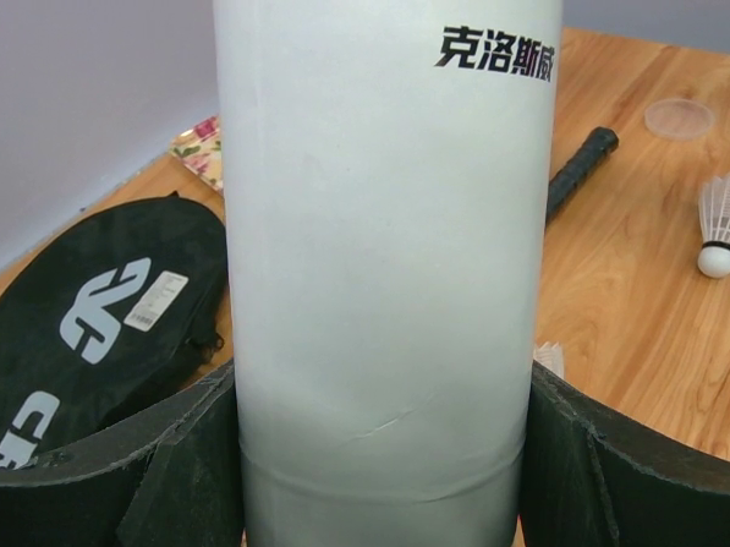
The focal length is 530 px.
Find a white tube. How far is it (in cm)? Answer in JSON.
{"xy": [387, 245], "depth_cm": 8.3}
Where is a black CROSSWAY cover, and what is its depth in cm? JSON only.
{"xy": [82, 343], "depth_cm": 46.3}
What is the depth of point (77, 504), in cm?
6.0
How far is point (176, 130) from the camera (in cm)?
67.9
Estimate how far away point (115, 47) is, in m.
0.58
